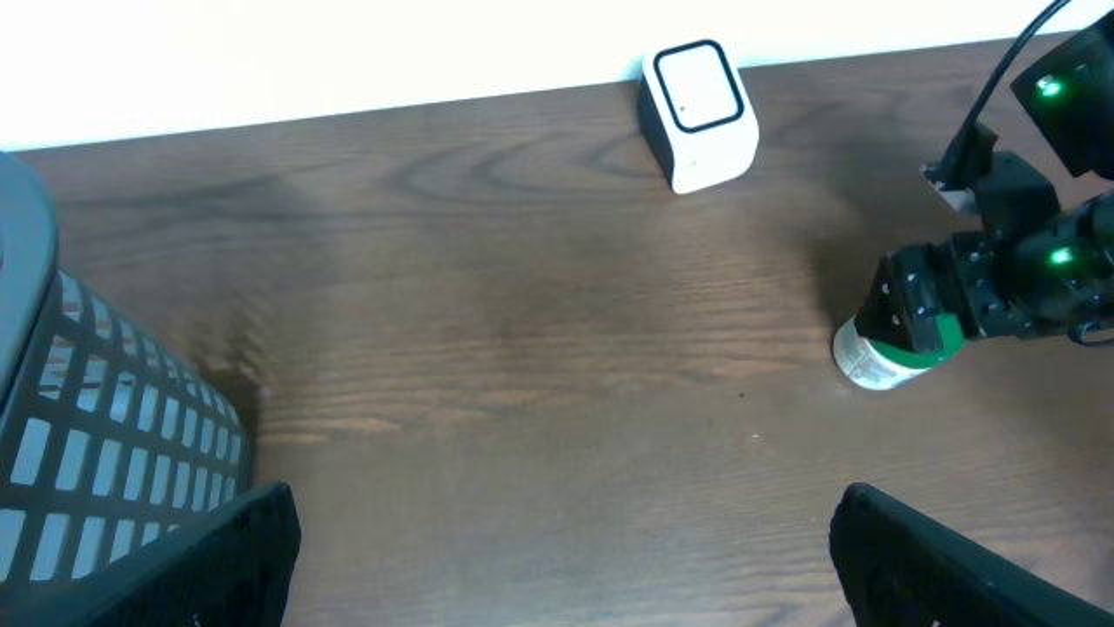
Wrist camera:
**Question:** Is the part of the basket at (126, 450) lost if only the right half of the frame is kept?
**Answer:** Yes

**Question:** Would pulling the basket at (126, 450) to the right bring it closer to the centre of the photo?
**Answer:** Yes

